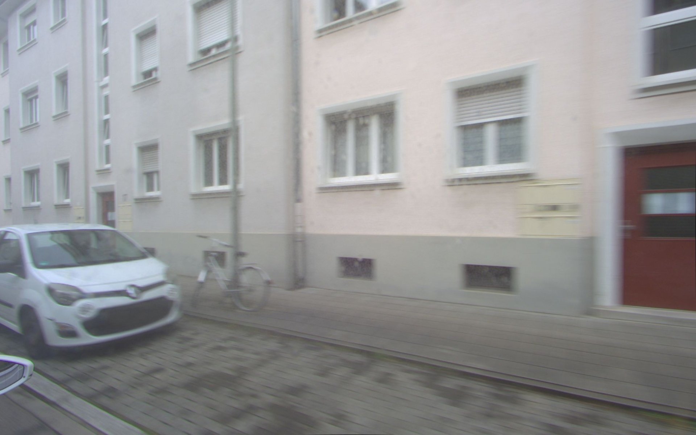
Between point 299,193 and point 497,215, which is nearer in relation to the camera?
point 497,215

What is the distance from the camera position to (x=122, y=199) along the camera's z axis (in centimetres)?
1071

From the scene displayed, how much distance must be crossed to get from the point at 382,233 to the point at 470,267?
1.63 metres

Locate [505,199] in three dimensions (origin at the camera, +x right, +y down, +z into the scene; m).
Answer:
(2.42, -0.37, 5.49)

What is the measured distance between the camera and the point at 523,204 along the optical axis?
534cm

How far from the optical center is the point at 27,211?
1472 cm

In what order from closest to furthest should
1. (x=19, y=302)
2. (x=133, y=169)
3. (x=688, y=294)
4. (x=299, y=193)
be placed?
(x=19, y=302)
(x=688, y=294)
(x=299, y=193)
(x=133, y=169)

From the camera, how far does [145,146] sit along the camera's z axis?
10238mm

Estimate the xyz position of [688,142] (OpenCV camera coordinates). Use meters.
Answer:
(4.38, -1.01, 4.58)

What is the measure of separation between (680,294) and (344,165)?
5.73m

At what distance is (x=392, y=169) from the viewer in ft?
22.7

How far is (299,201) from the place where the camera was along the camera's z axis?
7420mm

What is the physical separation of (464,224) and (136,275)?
15.8ft

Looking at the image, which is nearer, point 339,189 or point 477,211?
point 477,211

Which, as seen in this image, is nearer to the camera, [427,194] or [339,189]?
[427,194]

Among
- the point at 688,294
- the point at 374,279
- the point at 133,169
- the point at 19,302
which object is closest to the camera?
the point at 19,302

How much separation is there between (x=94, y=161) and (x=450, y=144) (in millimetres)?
11799

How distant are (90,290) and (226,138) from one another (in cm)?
565

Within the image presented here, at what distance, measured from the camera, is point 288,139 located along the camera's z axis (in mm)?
7332

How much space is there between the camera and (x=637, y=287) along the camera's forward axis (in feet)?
16.1

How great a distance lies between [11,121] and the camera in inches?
672

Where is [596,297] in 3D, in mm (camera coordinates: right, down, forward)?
(3439, 972, 4940)

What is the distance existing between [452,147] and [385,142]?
1600 millimetres
